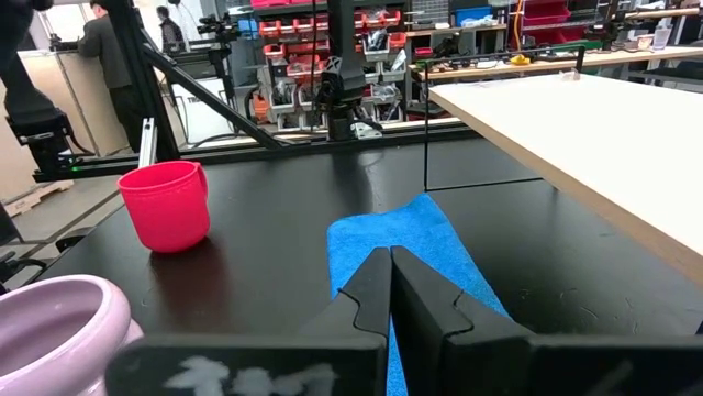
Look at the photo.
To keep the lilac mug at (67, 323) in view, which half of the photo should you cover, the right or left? right
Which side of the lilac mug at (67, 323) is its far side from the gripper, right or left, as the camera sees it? left
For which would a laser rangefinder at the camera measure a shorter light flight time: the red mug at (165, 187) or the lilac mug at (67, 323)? the lilac mug
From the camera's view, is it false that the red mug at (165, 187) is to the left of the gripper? no
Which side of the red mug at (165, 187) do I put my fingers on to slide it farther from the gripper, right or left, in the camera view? right
